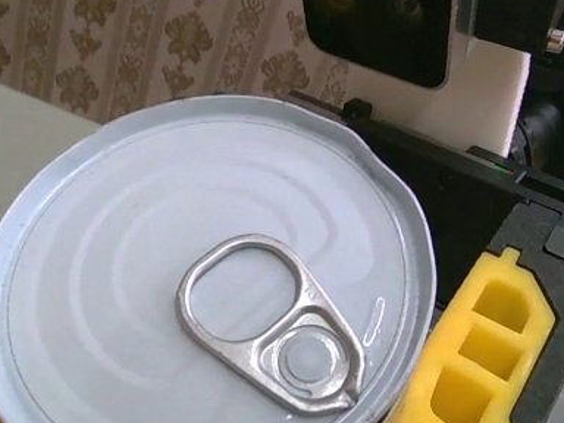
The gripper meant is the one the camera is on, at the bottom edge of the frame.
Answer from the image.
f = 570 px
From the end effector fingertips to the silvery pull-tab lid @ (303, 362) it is 0.6 inches.
